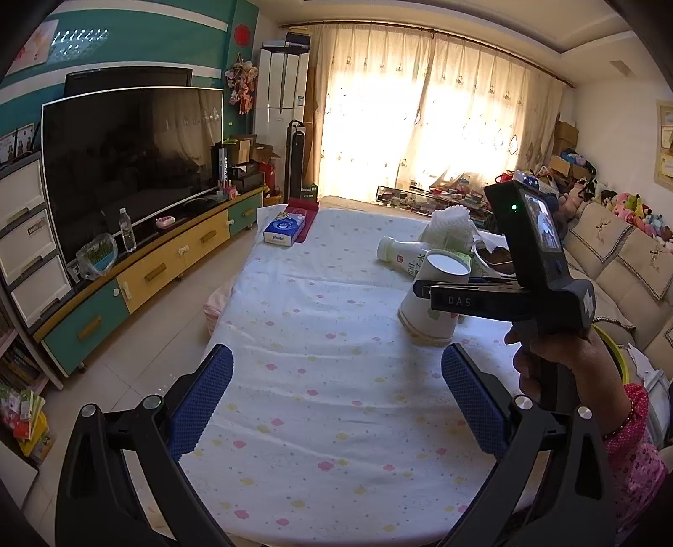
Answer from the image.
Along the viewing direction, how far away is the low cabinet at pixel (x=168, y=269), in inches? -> 50.9 inches
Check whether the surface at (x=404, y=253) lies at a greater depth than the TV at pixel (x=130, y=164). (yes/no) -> no
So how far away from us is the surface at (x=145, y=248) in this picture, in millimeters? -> 1093 millimeters
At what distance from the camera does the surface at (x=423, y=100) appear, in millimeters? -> 2210 millimeters
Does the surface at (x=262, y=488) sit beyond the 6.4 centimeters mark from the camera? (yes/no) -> yes
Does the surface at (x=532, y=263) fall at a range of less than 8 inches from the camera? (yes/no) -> yes
